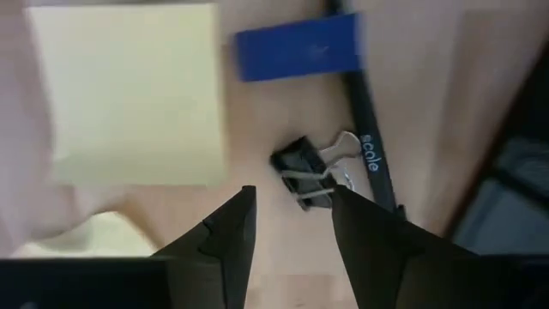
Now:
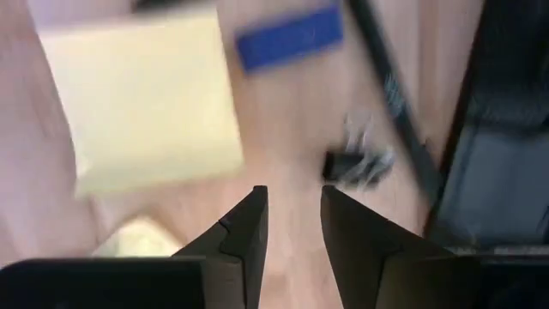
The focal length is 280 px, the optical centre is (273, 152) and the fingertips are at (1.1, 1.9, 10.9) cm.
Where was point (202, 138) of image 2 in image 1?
[187, 142]
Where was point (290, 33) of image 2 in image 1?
[296, 44]
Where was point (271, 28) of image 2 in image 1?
[276, 27]
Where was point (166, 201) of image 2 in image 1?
[143, 199]
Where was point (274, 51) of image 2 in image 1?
[274, 65]
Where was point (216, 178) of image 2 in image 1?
[197, 185]
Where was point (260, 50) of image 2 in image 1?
[259, 60]
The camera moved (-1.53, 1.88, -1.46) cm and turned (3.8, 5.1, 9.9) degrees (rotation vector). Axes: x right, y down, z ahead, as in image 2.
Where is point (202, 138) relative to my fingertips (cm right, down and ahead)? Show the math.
Same point in image 1: (187, 142)
Lens distortion: small
With the camera's turn undone = (187, 142) rotated by (-3.8, -5.1, -9.9) degrees = (160, 178)
Shift in x = 160 - 202 = -42 px
Pixels from centre = 160 - 273 = -113 px
Depth = (focal length * move right - pixels from centre * move ahead) / shift = (280 * (-1.53) - (-113) * (-1.46)) / (-42) = (-428.4 - 164.98) / (-42) = -593.38 / (-42) = 14.1 cm
Right of the camera = (x - centre x) * depth / focal length = (202 - 273) * 14.1 / 280 = -3.6 cm
Down from the camera = (y - centre y) * depth / focal length = (138 - 152) * 14.1 / 280 = -0.7 cm
Offset = (right, down, depth) - fingertips = (-3.6, -0.7, 14.1) - (1.1, 1.9, 10.9) = (-4.7, -2.6, 3.2) cm
Between the fingers? no
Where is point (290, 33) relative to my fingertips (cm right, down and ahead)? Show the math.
Same point in image 1: (296, 44)
Lens distortion: small
With the camera's turn undone = (296, 44) rotated by (-3.8, -5.1, -9.9) degrees = (254, 65)
Shift in x = 254 - 290 = -36 px
Pixels from centre = 254 - 273 = -19 px
Depth = (focal length * move right - pixels from centre * move ahead) / shift = (280 * (-1.53) - (-19) * (-1.46)) / (-36) = (-428.4 - 27.74) / (-36) = -456.14 / (-36) = 12.7 cm
Right of the camera = (x - centre x) * depth / focal length = (290 - 273) * 12.7 / 280 = 0.8 cm
Down from the camera = (y - centre y) * depth / focal length = (33 - 152) * 12.7 / 280 = -5.4 cm
Offset = (right, down, depth) - fingertips = (0.8, -5.4, 12.7) - (1.1, 1.9, 10.9) = (-0.3, -7.3, 1.8) cm
Between the fingers? no
